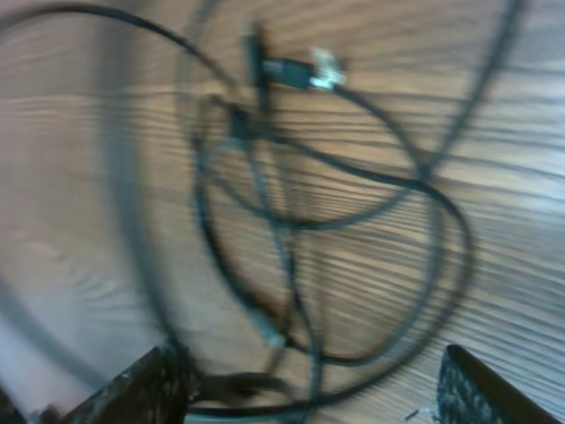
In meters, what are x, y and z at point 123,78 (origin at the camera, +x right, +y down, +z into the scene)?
(-0.123, -0.104, 0.344)

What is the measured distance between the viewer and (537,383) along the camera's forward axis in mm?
150

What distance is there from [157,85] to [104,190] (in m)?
0.122

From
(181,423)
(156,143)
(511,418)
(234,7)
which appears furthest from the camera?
(156,143)

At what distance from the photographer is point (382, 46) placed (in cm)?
18.2

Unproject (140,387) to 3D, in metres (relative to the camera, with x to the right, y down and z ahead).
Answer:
(-0.024, 0.029, 0.074)

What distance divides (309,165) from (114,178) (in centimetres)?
21.7

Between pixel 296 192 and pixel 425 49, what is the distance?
0.095 metres

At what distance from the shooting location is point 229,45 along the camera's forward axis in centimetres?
25.3

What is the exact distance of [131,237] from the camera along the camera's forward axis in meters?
0.360

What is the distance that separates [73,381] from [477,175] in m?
0.485

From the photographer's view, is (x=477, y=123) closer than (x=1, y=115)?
Yes

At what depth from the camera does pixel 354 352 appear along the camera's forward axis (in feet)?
0.686

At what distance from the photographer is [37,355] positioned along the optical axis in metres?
0.564

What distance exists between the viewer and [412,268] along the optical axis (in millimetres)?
182

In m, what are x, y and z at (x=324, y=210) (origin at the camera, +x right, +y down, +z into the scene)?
(0.021, -0.001, 0.214)

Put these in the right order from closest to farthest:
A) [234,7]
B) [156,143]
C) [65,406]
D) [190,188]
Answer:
[234,7]
[190,188]
[156,143]
[65,406]

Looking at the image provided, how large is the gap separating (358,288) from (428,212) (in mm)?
53

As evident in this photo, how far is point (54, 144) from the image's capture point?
458 millimetres

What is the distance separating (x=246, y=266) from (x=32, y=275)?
40.7 centimetres

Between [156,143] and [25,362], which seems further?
[25,362]

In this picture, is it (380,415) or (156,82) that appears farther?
(156,82)

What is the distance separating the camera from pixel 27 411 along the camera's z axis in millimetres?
618
